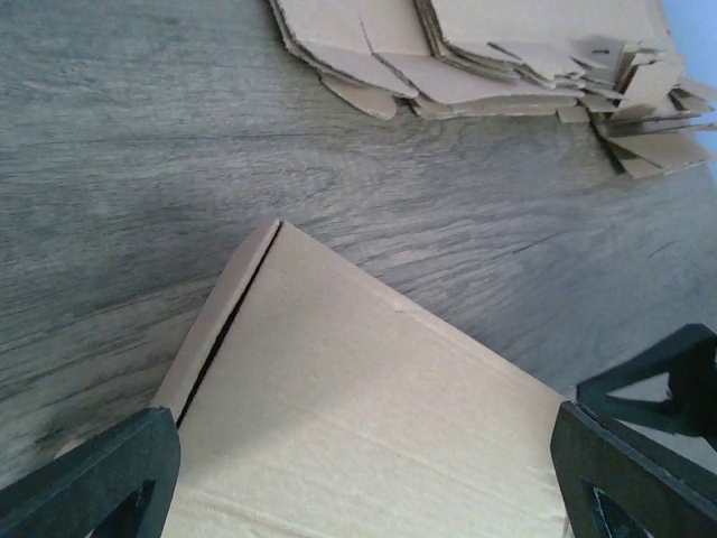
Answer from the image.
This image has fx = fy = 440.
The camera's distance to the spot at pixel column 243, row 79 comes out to 22.4 cm.
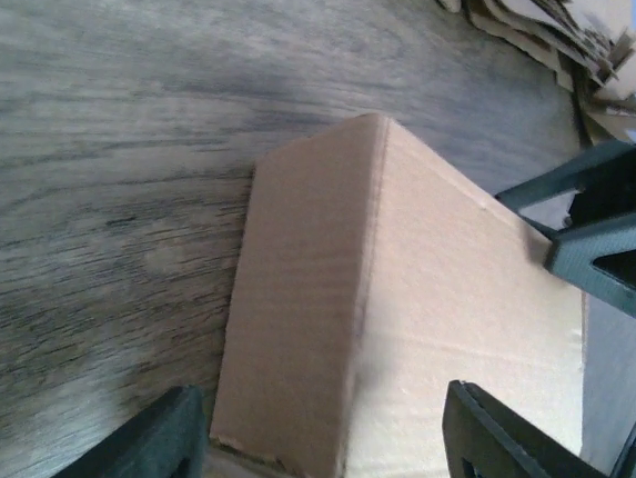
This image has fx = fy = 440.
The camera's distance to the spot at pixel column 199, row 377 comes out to 12.9 cm.
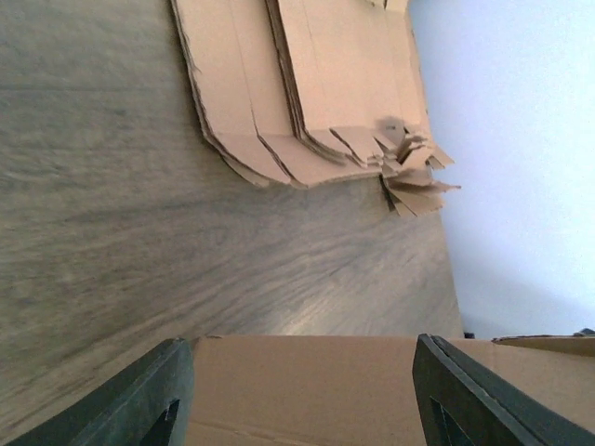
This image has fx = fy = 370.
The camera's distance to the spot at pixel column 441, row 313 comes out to 64.7 cm.
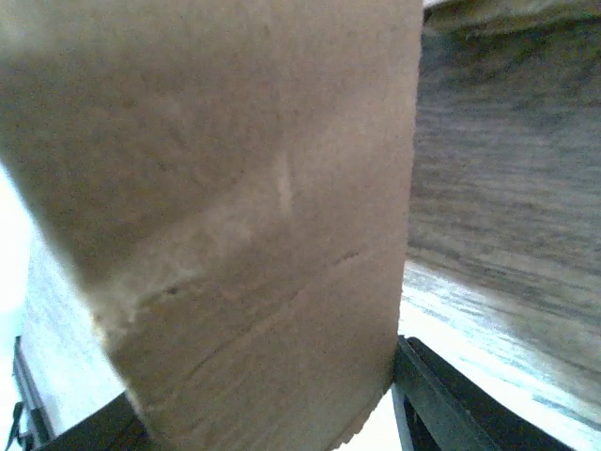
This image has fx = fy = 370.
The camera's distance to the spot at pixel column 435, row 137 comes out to 12.4 cm.
